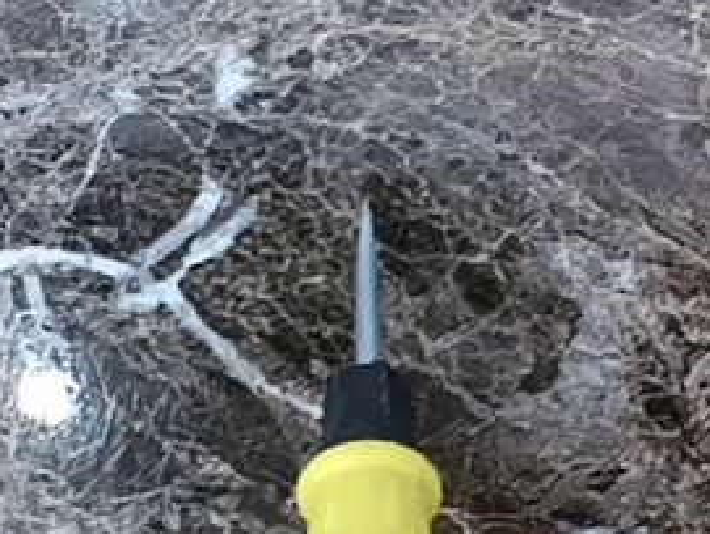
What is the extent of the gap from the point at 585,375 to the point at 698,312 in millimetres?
24

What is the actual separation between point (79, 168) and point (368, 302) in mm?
74

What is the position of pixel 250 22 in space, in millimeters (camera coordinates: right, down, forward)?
(-23, -54, 193)

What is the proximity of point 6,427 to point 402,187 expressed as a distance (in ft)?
0.309

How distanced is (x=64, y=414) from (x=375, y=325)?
0.219 ft

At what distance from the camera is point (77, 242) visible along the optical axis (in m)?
0.183

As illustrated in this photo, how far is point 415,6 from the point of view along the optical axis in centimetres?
18.7

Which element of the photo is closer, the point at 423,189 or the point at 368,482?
the point at 368,482

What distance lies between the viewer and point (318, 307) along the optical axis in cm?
17.0

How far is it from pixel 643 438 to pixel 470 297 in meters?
0.041

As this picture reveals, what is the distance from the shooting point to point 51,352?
17.6 cm

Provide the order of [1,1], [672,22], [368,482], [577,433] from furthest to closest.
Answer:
1. [1,1]
2. [672,22]
3. [577,433]
4. [368,482]

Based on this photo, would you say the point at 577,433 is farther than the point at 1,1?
No

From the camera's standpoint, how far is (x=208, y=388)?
0.169m

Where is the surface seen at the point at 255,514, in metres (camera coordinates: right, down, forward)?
(-0.018, 0.045, 0.160)

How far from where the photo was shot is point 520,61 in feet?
0.588

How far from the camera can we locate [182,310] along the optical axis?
175 mm

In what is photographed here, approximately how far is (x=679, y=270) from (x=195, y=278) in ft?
0.307

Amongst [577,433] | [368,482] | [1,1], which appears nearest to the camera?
[368,482]

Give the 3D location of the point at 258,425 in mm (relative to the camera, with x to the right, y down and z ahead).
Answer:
(-18, 30, 165)

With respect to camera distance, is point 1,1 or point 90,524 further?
point 1,1

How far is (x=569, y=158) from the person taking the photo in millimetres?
171

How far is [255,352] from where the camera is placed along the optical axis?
0.170 metres
